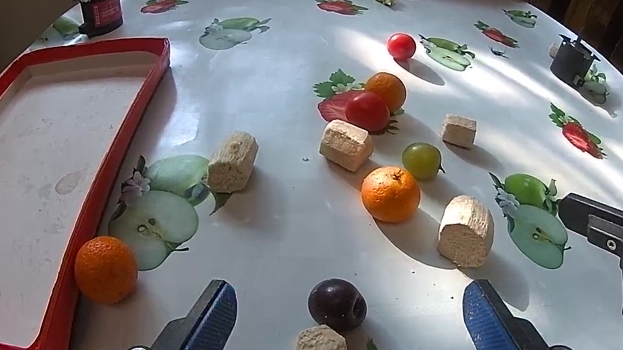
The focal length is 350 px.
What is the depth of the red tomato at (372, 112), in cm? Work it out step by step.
Actual size ≈ 3.5 cm
Opposite edges: (347, 101), (389, 119)
Size in pixels = √((389 - 347)² + (119 - 101)²) = 46 px
Depth = focal length × actual size / size in pixels = 350 × 3.5 / 46 = 26.6 cm
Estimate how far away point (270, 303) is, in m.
0.17
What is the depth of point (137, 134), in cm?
23.6
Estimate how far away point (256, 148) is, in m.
0.22
